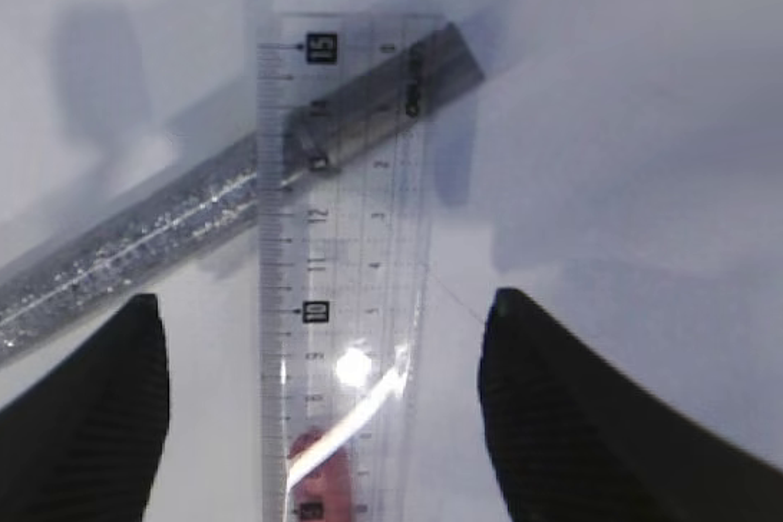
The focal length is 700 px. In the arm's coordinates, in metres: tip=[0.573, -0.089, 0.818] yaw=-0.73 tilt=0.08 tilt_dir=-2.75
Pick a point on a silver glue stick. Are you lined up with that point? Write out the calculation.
Silver glue stick: at (126, 255)
Going straight down, the gripper lands at: (323, 237)
Gap right in the image ≈ -0.039 m
Gap up in the image ≈ -0.001 m
Image right, in the arm's axes = (cos(yaw), sin(yaw)) = (cos(-0.73), sin(-0.73)) = (0.745, -0.667)
Image up, in the arm's axes = (-sin(yaw), cos(yaw)) = (0.667, 0.745)
Move = gap right × image right + gap up × image up = -0.039 × (0.745, -0.667) + (-0.001) × (0.667, 0.745) = (-0.030, 0.025) m
Target = tip + move = (0.573, -0.089) + (-0.030, 0.025) = (0.543, -0.064) m
Length of the move = √((-0.030)² + 0.025²) = 0.039 m
Lined up (within 0.02 m)? 0.039 ≥ 0.02, so no
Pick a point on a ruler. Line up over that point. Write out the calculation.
Ruler: at (340, 321)
Going straight down, the gripper lands at: (323, 237)
Gap right in the image ≈ 0.004 m
Gap up in the image ≈ -0.021 m
Image right, in the arm's axes = (cos(yaw), sin(yaw)) = (cos(-0.73), sin(-0.73)) = (0.745, -0.667)
Image up, in the arm's axes = (-sin(yaw), cos(yaw)) = (0.667, 0.745)
Move = gap right × image right + gap up × image up = 0.004 × (0.745, -0.667) + (-0.021) × (0.667, 0.745) = (-0.011, -0.018) m
Target = tip + move = (0.573, -0.089) + (-0.011, -0.018) = (0.562, -0.107) m
Length of the move = √((-0.011)² + (-0.018)²) = 0.021 m
Lined up before the move (within 0.02 m)? 0.021 ≥ 0.02, so no
